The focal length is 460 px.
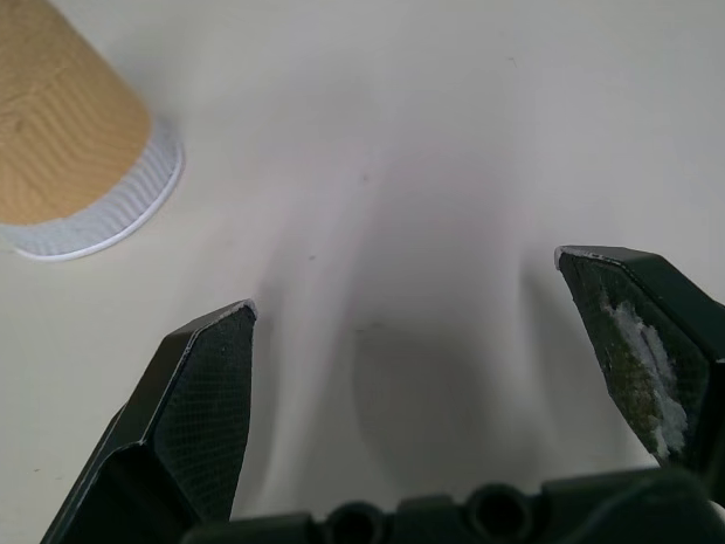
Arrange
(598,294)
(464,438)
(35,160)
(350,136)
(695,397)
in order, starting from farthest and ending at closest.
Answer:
(350,136) > (35,160) > (464,438) > (598,294) > (695,397)

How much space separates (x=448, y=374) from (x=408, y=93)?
0.359ft

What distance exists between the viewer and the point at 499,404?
0.360 feet

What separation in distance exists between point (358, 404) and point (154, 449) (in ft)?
0.20

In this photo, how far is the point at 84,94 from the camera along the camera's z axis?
0.430 feet

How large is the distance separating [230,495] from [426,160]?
116mm

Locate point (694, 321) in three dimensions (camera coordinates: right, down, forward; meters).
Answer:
(0.045, 0.007, 0.062)

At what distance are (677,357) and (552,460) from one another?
4.8cm

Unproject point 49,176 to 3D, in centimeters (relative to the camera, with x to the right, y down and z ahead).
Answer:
(-9.5, -2.9, 13.8)

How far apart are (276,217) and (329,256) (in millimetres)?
24

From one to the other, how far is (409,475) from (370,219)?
0.07 meters

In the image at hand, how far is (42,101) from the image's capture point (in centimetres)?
12.5

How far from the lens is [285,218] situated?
0.15 meters

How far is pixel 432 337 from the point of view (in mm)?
121

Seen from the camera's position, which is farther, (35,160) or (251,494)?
(35,160)

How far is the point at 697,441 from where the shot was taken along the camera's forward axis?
0.06 meters

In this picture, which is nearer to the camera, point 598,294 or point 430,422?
point 598,294

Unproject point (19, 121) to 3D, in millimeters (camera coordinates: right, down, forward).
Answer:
(-94, -42, 125)

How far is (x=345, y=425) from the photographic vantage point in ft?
0.36

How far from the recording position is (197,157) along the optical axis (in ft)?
0.55

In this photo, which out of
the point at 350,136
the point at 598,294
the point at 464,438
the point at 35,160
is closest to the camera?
the point at 598,294

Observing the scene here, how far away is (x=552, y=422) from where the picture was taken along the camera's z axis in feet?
0.35

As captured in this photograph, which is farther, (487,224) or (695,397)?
(487,224)
